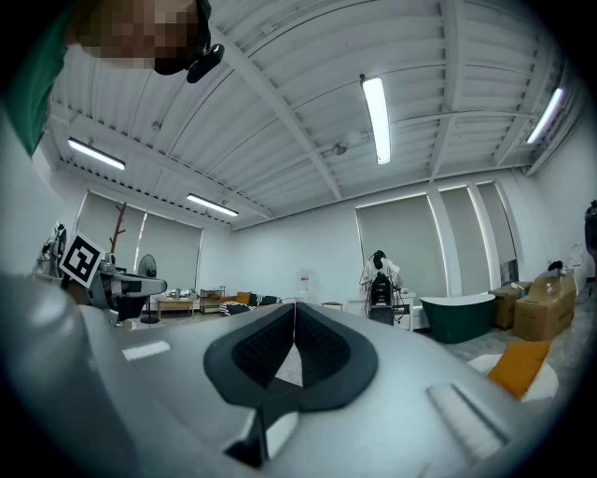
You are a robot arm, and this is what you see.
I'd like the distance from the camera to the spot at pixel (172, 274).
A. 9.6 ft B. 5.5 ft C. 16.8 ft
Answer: A
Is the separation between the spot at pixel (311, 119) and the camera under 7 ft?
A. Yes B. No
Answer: A
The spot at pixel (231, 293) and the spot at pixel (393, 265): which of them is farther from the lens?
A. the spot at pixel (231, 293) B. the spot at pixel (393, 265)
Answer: A
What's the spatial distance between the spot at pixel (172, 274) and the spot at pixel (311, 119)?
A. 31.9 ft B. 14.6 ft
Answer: B
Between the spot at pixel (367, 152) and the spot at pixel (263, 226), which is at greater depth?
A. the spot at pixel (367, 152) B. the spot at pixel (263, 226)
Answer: B
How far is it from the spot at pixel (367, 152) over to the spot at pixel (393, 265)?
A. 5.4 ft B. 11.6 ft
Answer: A
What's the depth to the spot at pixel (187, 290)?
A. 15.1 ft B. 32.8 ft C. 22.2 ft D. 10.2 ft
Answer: D
